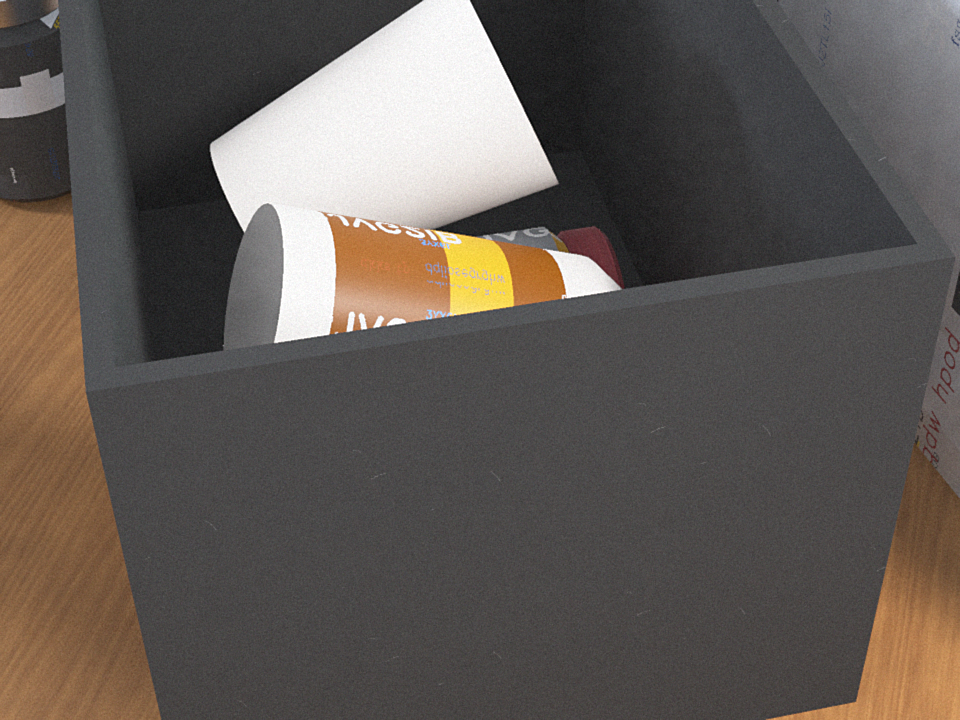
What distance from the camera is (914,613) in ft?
1.741

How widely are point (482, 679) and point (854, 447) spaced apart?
118mm

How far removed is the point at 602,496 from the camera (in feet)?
1.378

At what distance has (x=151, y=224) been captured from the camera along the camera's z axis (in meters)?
0.681

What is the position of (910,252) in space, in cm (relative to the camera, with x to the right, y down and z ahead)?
(10.1, -2.5, 39.4)

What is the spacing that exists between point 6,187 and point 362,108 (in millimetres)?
230

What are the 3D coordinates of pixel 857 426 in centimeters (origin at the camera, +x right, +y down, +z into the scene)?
(9.5, 1.7, 42.4)

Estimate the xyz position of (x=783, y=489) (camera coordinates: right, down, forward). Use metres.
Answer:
(0.078, 0.033, 0.434)

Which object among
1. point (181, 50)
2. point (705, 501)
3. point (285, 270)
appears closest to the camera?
point (705, 501)

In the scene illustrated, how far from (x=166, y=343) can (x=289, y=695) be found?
21.6 cm

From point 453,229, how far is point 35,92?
6.78 inches

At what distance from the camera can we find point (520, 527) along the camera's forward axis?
0.421 meters

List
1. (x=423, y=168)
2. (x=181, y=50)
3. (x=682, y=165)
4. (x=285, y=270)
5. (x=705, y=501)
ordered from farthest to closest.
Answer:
(x=181, y=50), (x=682, y=165), (x=423, y=168), (x=285, y=270), (x=705, y=501)

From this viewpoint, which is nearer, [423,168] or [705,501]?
[705,501]

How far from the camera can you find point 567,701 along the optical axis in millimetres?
473

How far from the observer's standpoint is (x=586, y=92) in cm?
69.0

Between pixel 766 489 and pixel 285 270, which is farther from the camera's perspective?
pixel 285 270

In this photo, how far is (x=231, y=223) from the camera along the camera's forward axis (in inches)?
26.82

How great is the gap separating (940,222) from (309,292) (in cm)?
20.6

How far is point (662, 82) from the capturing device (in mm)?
581

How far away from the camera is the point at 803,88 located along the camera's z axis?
0.452 meters

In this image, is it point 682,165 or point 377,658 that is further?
point 682,165

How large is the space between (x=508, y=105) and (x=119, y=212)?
123mm
